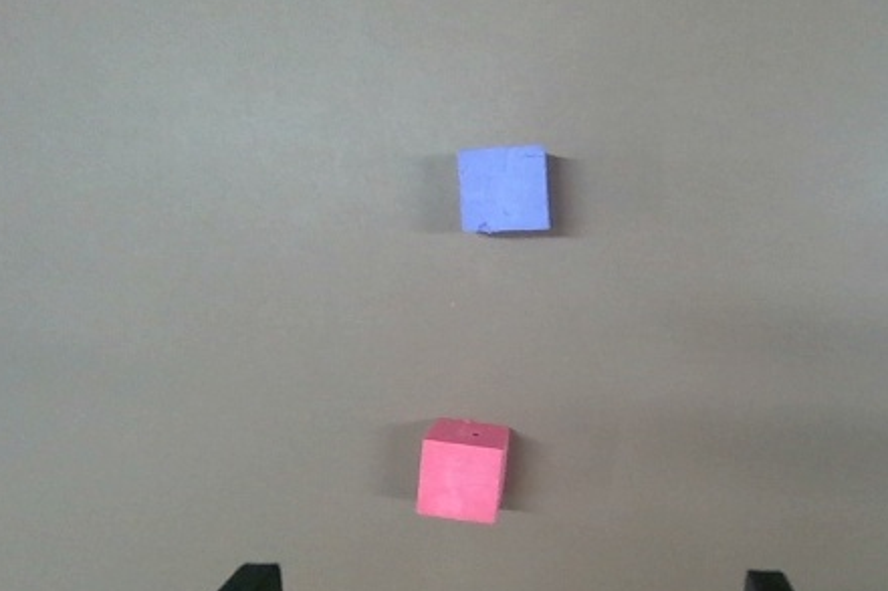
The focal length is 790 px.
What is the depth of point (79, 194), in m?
0.615
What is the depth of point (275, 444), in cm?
64.0
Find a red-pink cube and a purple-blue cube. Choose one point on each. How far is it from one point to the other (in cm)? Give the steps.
Red-pink cube: pixel (465, 452), depth ≈ 58.0 cm
Purple-blue cube: pixel (501, 180), depth ≈ 55.4 cm
Gap in the image plane ≈ 19.9 cm
Depth gap = 58.0 - 55.4 = 2.6 cm
Total distance = √(gap in the image plane² + depth gap²) = √(19.9² + 2.6²) = 20.1 cm
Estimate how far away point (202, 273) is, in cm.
62.2
